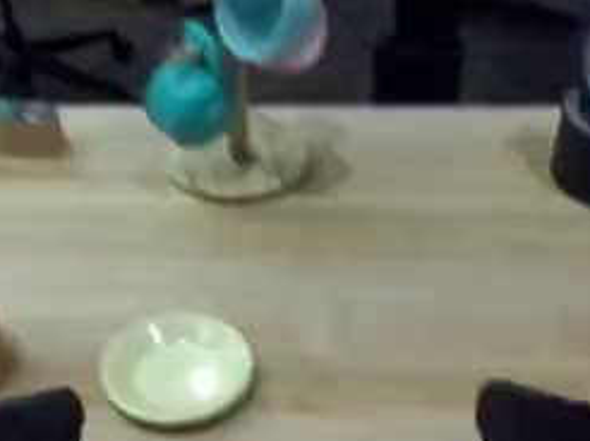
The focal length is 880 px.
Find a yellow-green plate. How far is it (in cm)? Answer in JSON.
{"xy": [178, 363], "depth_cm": 47.2}
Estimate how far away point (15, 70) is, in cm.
235.3
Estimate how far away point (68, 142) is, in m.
0.64
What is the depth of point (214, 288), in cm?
52.2
